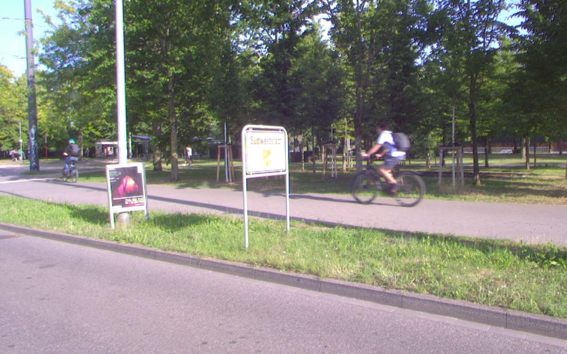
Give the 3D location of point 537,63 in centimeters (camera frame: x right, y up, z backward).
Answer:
(581, 251, -897)

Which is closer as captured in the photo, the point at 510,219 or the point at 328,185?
the point at 510,219

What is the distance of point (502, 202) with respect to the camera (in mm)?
9277

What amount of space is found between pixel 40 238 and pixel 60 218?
1.24 metres

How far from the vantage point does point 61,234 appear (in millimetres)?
8503

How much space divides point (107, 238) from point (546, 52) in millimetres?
9606

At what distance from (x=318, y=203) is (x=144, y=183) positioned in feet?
12.6

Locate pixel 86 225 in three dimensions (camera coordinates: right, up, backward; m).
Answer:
(-3.84, -0.92, -8.95)

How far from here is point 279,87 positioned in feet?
48.8

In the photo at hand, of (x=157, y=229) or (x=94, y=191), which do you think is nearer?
(x=157, y=229)

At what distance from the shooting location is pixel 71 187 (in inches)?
668

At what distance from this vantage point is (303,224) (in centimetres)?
760

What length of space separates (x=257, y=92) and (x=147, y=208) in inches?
243

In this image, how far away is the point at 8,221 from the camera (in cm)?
1022

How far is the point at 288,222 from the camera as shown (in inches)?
306

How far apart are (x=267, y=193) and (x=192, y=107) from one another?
913cm

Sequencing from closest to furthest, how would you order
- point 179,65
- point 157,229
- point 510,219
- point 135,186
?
point 510,219, point 157,229, point 135,186, point 179,65

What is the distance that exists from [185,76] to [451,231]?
14.9 metres

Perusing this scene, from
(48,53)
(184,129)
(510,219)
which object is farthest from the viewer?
(48,53)

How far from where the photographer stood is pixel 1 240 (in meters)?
8.60

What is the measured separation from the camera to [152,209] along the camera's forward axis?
32.4ft

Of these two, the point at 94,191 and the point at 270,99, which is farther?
the point at 94,191

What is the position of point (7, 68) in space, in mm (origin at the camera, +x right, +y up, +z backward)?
(-28946, 11188, -48245)
